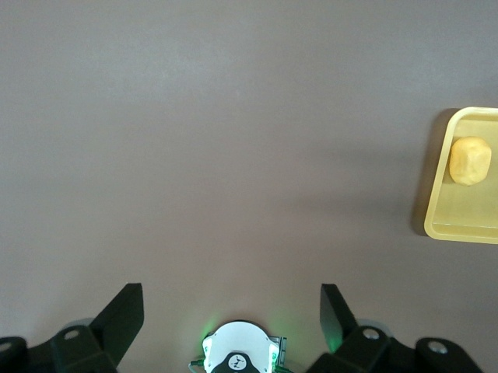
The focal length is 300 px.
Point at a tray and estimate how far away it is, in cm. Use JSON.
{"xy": [462, 213], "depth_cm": 60.9}
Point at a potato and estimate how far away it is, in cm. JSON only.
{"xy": [471, 151], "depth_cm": 53.9}
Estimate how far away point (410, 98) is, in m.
0.557
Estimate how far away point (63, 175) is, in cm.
65.6
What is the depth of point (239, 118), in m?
0.592
